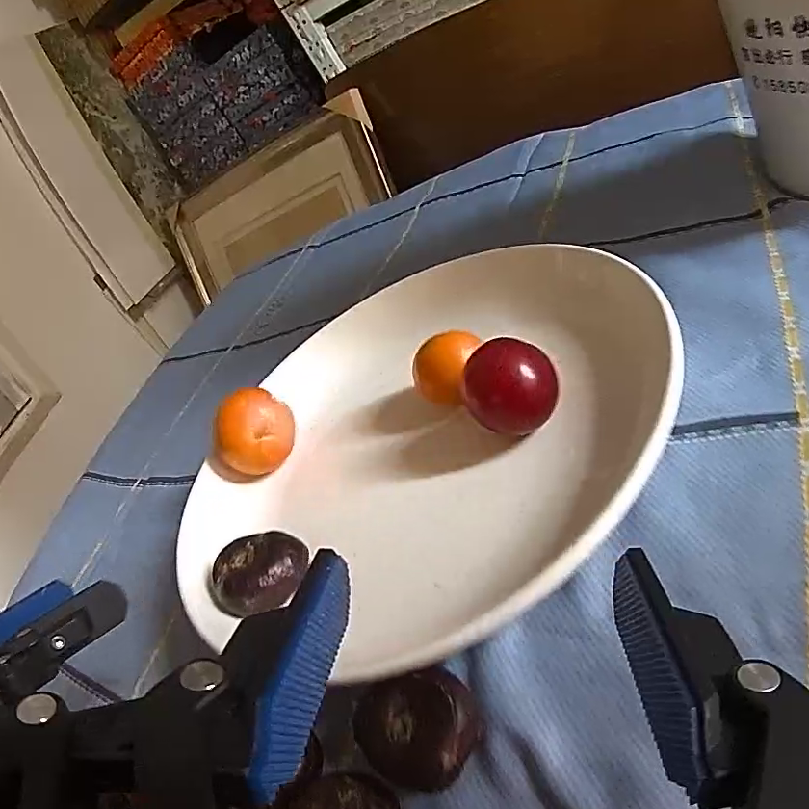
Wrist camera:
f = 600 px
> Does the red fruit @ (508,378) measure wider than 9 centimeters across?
no
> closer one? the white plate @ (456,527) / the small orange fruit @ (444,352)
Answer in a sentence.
Between the white plate @ (456,527) and the small orange fruit @ (444,352), the one that comes first in depth is the white plate.
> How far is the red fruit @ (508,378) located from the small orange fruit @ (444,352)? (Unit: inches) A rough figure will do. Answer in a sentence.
distance from the red fruit @ (508,378) to the small orange fruit @ (444,352) is roughly 2 inches
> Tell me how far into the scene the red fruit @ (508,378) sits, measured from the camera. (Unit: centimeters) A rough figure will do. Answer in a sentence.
Relative to the camera, the red fruit @ (508,378) sits at a depth of 24 centimeters.
